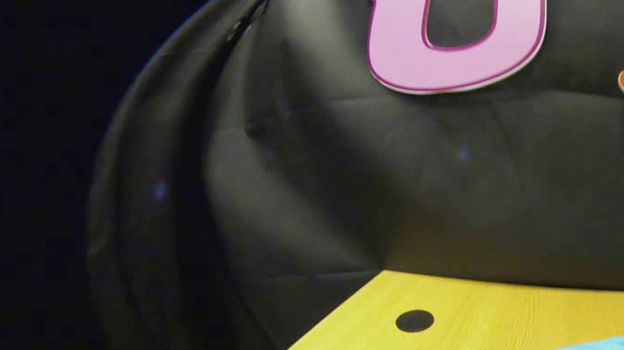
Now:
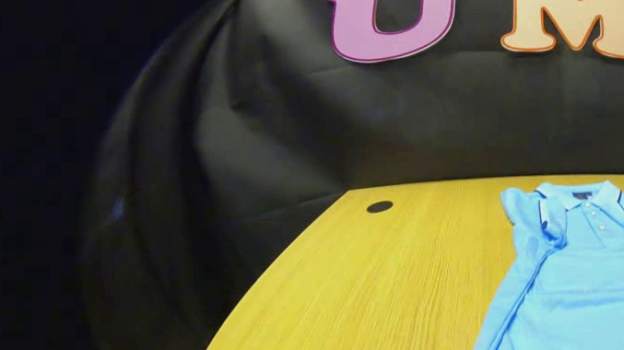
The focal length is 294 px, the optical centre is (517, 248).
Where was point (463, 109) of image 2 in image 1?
[552, 182]
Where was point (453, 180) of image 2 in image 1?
[524, 284]
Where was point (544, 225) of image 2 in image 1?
out of view
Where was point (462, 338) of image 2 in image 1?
out of view
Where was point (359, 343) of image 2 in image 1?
out of view
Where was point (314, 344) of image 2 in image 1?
out of view
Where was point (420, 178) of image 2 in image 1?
[477, 273]
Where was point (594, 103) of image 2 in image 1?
out of view
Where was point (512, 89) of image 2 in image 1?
out of view
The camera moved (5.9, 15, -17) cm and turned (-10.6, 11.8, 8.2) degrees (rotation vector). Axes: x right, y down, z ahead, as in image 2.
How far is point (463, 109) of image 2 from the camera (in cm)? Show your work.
Same point in image 1: (552, 182)
Lens distortion: too large to triangulate
Depth by eye ≈ 51.8 cm
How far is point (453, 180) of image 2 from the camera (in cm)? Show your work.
Same point in image 1: (524, 284)
Lens distortion: too large to triangulate
Depth by eye ≈ 61.4 cm
